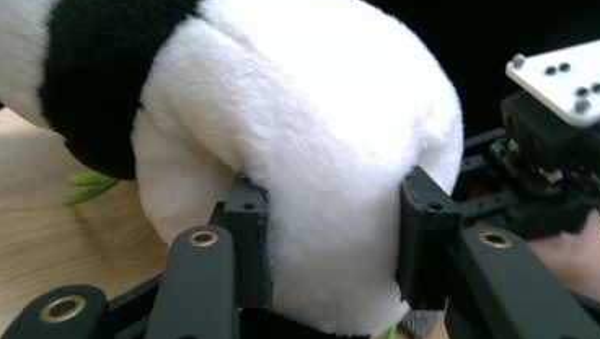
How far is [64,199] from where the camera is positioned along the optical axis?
0.189 metres

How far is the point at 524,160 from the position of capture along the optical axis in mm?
209

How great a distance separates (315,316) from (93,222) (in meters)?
0.151

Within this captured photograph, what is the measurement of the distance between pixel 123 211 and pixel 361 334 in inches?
6.35

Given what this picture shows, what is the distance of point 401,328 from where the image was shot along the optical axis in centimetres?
25.4

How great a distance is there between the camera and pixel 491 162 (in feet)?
0.736

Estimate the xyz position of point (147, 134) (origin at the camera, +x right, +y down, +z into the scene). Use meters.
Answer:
(-0.044, -0.010, 0.100)

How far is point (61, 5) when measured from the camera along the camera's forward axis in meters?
0.105

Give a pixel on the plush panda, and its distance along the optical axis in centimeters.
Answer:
(295, 145), 8.5 centimeters

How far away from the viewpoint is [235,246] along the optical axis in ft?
0.252

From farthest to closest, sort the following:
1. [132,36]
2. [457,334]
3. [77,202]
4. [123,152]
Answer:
[77,202], [123,152], [132,36], [457,334]

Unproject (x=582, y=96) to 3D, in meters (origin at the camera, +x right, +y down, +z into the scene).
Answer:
(0.134, -0.034, 0.171)

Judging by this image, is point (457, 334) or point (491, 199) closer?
point (457, 334)

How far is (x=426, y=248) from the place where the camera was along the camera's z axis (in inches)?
3.07

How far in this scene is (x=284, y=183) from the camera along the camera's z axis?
0.282 ft

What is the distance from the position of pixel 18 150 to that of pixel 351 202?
0.203 meters

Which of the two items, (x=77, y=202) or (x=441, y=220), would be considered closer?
(x=441, y=220)

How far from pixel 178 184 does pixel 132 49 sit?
3.9 cm
